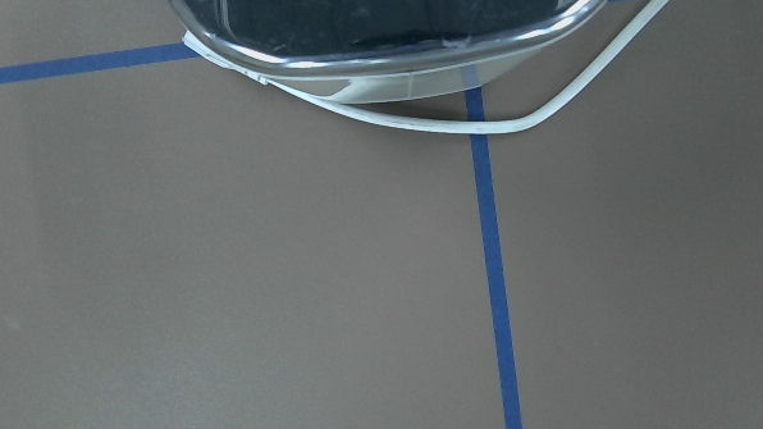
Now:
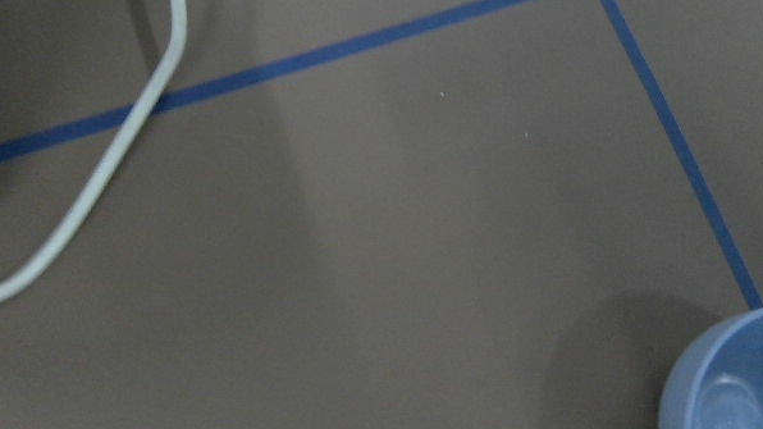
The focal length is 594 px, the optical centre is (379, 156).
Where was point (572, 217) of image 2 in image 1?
out of view
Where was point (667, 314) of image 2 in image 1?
out of view
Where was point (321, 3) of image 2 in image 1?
out of view
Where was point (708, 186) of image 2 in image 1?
out of view
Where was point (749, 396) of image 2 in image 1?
out of view
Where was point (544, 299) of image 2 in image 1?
out of view
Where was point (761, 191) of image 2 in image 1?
out of view
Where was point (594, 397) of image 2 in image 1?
out of view
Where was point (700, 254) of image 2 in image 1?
out of view
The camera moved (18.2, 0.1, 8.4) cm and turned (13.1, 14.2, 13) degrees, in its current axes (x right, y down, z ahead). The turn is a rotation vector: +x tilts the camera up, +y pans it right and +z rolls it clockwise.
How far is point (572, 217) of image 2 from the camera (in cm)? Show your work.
Same point in image 1: out of view, so can't triangulate
Depth ≈ 34.0 cm
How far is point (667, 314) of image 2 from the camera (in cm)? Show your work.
Same point in image 1: out of view, so can't triangulate
Depth ≈ 33.7 cm
